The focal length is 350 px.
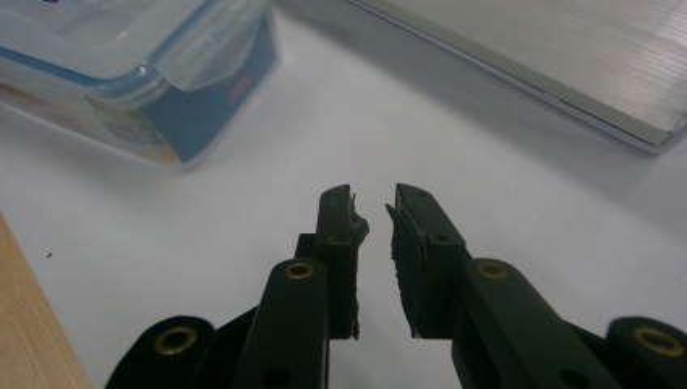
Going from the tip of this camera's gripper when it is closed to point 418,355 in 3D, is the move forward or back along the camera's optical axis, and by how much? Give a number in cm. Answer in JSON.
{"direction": "forward", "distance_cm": 3.1}

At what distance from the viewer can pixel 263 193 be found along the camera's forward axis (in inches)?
7.41

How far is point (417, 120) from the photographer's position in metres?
0.206

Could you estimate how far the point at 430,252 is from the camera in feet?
0.253

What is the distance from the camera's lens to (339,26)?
255mm

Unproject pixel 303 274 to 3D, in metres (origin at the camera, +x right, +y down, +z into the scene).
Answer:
(-0.008, 0.016, 0.072)

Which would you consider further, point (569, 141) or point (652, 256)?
point (569, 141)

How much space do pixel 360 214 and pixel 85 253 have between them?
0.141 metres

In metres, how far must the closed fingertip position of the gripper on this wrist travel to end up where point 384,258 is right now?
0.059

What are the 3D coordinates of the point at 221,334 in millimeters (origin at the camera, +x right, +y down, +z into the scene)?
(-22, 26, 64)

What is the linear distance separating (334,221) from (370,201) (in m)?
0.094

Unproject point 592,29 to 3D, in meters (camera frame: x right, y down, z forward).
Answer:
(0.151, -0.099, 0.211)

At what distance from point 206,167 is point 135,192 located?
0.133 ft

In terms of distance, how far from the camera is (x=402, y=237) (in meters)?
0.096

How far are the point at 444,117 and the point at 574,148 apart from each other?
0.230 feet

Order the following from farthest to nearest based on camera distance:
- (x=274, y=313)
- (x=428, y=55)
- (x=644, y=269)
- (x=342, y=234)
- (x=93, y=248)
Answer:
(x=428, y=55) → (x=93, y=248) → (x=644, y=269) → (x=342, y=234) → (x=274, y=313)

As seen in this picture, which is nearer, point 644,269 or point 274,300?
point 274,300

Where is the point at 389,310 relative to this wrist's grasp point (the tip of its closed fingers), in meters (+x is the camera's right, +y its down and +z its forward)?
(0.012, 0.044, 0.041)

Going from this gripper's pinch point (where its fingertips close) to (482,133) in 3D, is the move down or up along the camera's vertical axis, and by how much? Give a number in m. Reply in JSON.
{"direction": "up", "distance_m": 0.040}

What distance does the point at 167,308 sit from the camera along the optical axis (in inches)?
6.33

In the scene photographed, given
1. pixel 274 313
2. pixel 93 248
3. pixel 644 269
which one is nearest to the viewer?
pixel 274 313

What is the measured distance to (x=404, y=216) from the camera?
0.095 meters

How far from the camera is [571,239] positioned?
0.163 m

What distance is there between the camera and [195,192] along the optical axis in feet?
0.629

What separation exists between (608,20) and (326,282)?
254 mm
